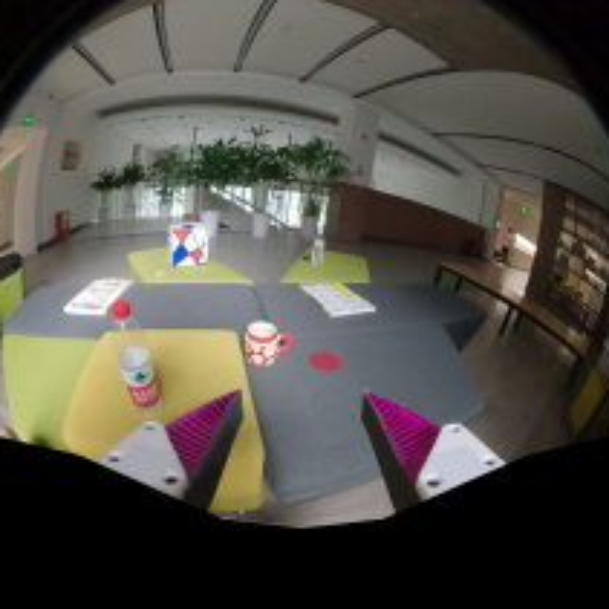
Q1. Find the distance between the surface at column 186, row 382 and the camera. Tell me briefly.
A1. About 49.8cm.

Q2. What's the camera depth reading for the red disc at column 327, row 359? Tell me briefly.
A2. Roughly 72.0cm.

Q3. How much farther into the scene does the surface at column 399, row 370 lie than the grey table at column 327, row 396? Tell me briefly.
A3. by 12.3cm

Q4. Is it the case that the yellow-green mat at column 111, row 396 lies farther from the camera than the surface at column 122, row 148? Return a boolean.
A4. false

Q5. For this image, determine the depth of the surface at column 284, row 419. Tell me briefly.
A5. 49.9cm, roughly.

